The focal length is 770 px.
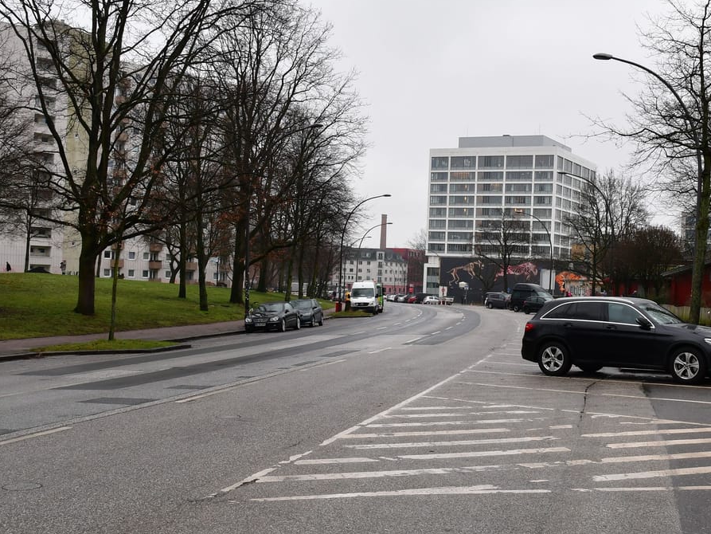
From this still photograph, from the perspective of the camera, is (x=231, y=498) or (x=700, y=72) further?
(x=700, y=72)

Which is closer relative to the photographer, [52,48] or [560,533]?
[560,533]

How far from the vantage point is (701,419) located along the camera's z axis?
10539 mm

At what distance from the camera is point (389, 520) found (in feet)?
18.3

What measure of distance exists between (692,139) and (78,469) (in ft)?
64.0

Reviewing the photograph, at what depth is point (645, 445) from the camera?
863cm

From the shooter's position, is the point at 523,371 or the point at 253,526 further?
the point at 523,371

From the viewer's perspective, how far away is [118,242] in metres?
27.2

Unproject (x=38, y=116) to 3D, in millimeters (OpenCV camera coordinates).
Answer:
(-14213, -6736, 35466)

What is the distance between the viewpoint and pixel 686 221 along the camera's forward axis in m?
54.7

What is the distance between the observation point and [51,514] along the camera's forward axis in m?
5.68

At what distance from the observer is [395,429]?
9452 mm

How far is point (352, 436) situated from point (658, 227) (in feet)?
183

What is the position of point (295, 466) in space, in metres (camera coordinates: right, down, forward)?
(-0.56, 1.88, 7.31)

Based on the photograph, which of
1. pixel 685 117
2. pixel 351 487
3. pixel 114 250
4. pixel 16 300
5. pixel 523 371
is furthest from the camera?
pixel 16 300

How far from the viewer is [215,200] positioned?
1365 inches

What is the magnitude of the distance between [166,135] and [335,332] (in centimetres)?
1095

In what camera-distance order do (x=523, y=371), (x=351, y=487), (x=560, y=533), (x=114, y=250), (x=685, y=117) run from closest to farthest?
(x=560, y=533), (x=351, y=487), (x=523, y=371), (x=685, y=117), (x=114, y=250)

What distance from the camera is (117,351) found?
22921 mm

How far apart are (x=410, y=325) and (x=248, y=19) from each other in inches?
713

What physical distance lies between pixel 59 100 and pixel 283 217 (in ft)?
73.7

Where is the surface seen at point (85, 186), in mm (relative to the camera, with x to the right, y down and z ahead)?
(-10020, -3000, 29257)

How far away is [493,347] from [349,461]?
59.0 ft
